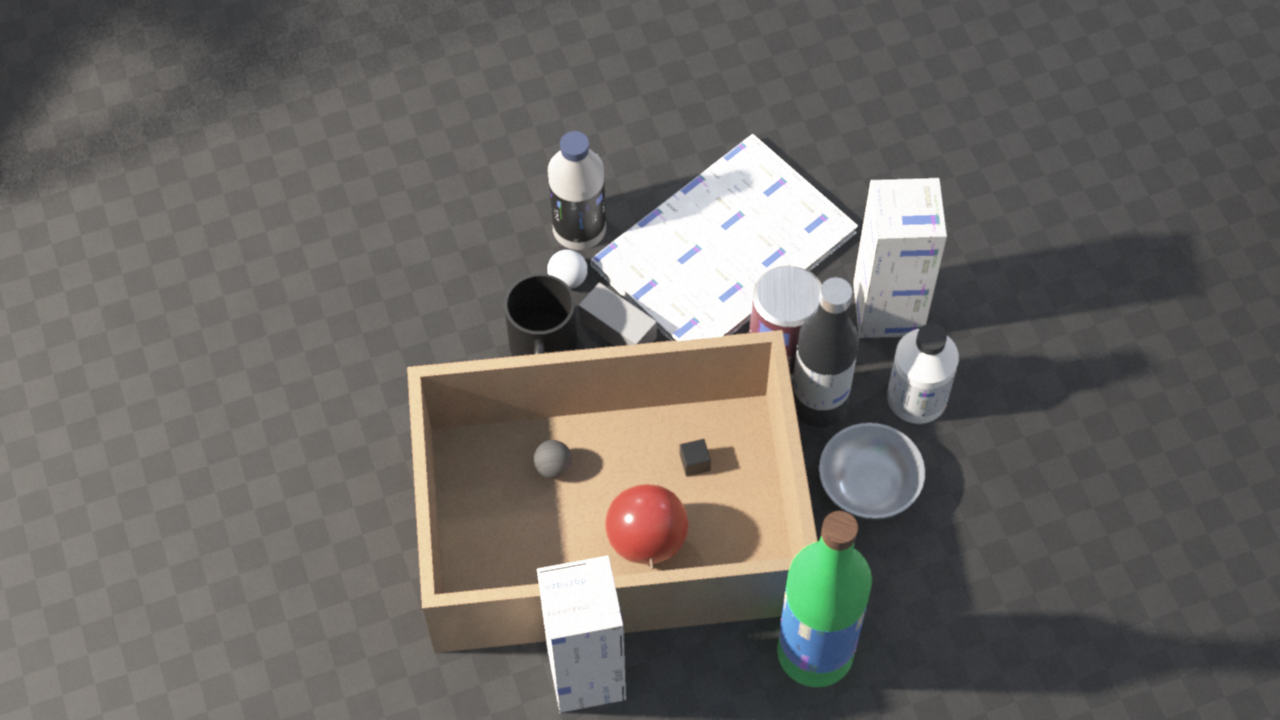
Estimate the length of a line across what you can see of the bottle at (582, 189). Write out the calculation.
True span: about 5.7 cm
Opposite edges: (550, 192), (604, 188)
Span in the image = sqrt((604 - 550)^2 + (192 - 188)^2) = 54 px
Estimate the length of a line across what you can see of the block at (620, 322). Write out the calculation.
True span: about 8.4 cm
Opposite edges: (585, 299), (649, 342)
Span in the image = sqrt((649 - 585)^2 + (342 - 299)^2) = 77 px
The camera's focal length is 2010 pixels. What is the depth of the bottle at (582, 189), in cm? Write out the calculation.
Distance from the camera = focal length * true span / span in the image = 2010 * 5.7 / 54 = 212.2 cm
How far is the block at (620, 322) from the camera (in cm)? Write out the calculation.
Distance from the camera = focal length * true span / span in the image = 2010 * 8.4 / 77 = 219.3 cm
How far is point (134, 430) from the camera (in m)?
2.123
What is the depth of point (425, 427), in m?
2.022
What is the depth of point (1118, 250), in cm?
222.3
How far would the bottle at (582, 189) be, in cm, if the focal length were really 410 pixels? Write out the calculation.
Distance from the camera = focal length * true span / span in the image = 410 * 5.7 / 54 = 43.3 cm
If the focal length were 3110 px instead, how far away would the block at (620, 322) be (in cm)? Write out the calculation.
Distance from the camera = focal length * true span / span in the image = 3110 * 8.4 / 77 = 339.3 cm
